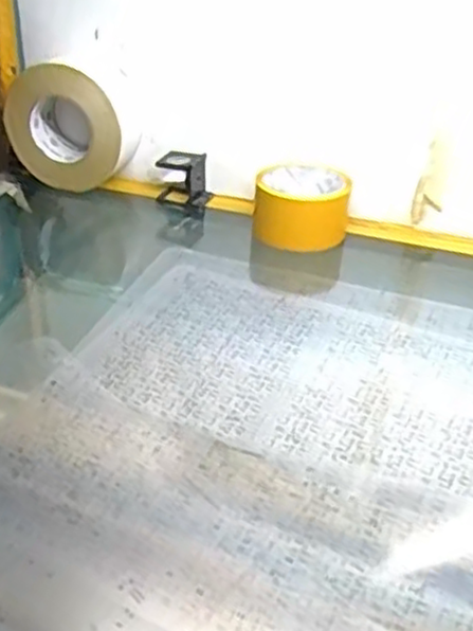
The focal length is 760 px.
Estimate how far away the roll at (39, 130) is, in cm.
86.4
